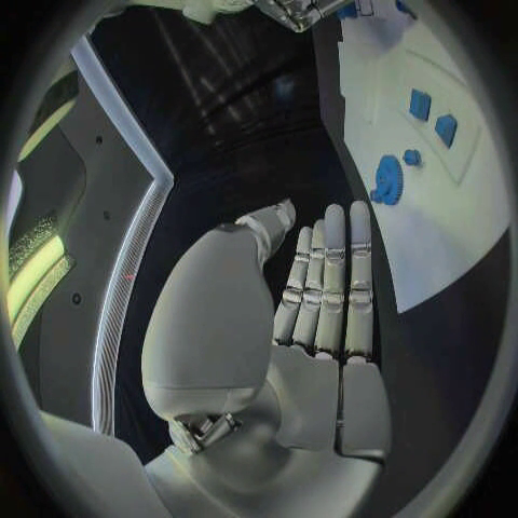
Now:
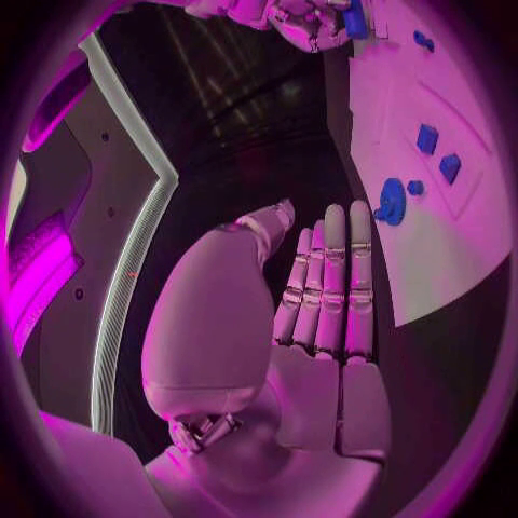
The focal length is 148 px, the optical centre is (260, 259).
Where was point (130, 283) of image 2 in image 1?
[127, 284]
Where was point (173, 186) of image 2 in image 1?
[168, 186]
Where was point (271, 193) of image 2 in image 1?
[266, 188]
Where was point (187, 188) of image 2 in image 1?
[183, 188]
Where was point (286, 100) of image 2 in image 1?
[279, 95]
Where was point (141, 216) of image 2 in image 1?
[138, 218]
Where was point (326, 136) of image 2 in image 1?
[321, 129]
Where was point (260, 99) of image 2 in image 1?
[253, 96]
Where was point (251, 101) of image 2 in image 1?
[245, 98]
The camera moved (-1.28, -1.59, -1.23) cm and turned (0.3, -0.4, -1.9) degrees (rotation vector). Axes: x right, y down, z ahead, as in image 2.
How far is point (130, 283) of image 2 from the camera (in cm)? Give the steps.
Match in image 1: (127, 284)
Lens distortion: too large to triangulate
Depth by eye ≈ 96.3 cm
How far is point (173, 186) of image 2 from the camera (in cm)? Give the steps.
Match in image 1: (168, 186)
Lens distortion: too large to triangulate
Depth by eye ≈ 141.1 cm
